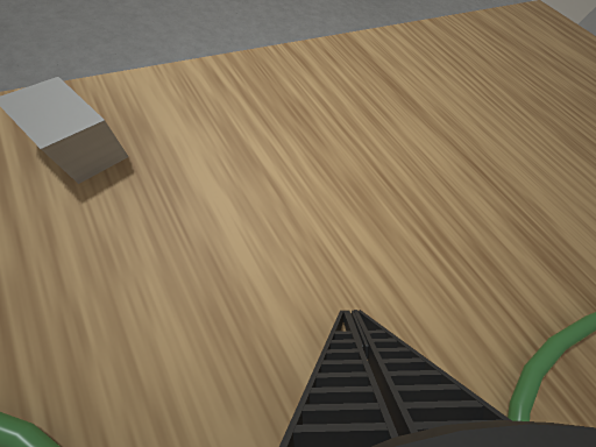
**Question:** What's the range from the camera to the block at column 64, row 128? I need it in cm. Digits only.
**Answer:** 9.4

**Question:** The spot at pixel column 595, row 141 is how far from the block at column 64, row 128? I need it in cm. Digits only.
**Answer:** 34.6

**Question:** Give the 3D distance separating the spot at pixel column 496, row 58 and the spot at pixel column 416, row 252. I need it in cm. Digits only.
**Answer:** 23.9

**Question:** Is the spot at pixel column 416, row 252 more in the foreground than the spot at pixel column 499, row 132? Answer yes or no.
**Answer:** yes

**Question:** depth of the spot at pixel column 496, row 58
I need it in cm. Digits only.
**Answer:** 23.1

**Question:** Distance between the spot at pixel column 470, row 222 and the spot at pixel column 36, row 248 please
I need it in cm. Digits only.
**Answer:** 20.3

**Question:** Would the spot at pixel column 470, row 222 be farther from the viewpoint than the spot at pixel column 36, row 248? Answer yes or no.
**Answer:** yes

